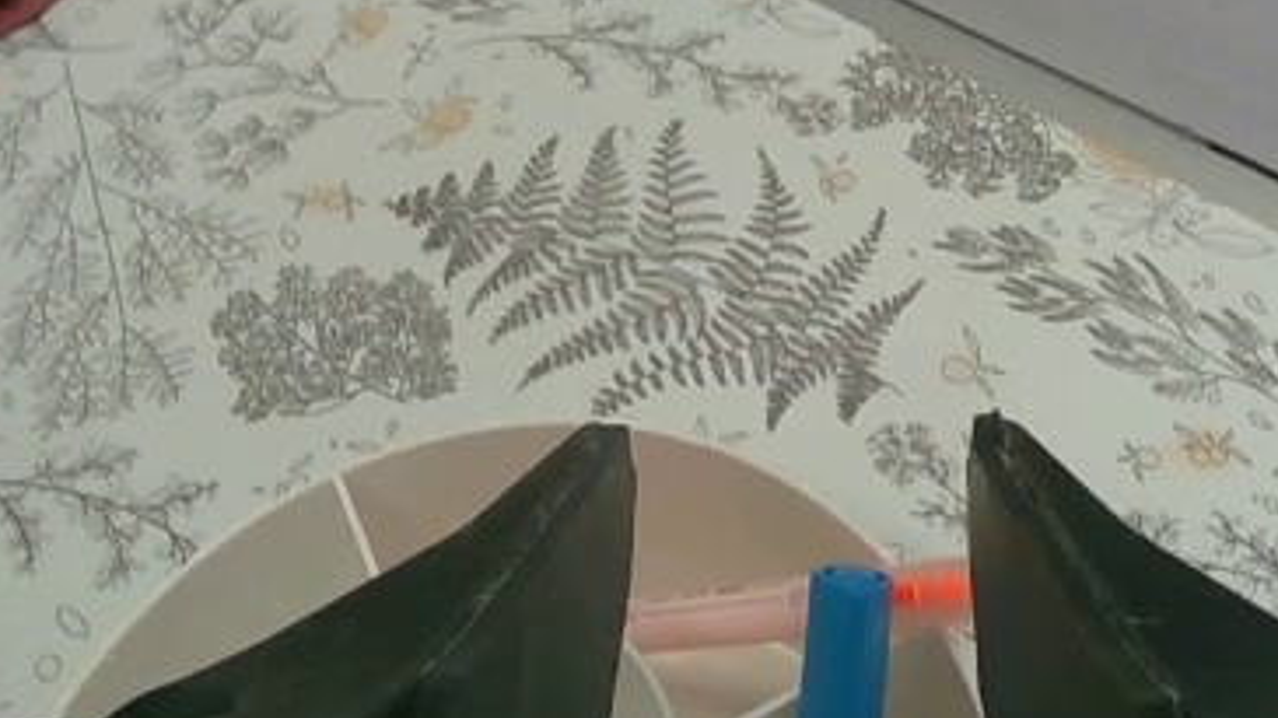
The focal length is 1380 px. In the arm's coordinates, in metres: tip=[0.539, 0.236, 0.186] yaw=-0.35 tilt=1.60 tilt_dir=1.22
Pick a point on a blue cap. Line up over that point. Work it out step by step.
Blue cap: at (852, 597)
Going straight down, the gripper lands at: (821, 688)
Error right in the picture ~ 0.004 m
Error up in the picture ~ 0.010 m
Picture right, in the arm's axes = (cos(yaw), sin(yaw)) = (cos(-0.35), sin(-0.35)) = (0.939, -0.343)
Picture up, in the arm's axes = (-sin(yaw), cos(yaw)) = (0.343, 0.939)
Move = error right * picture right + error up * picture up = 0.004 * (0.939, -0.343) + 0.010 * (0.343, 0.939) = (0.007, 0.008) m
Target = tip + move = (0.539, 0.236) + (0.007, 0.008) = (0.546, 0.244) m
Length of the move = sqrt(0.007**2 + 0.008**2) = 0.011 m
Lined up to begin with (within 0.02 m)? 0.011 < 0.02, so yes
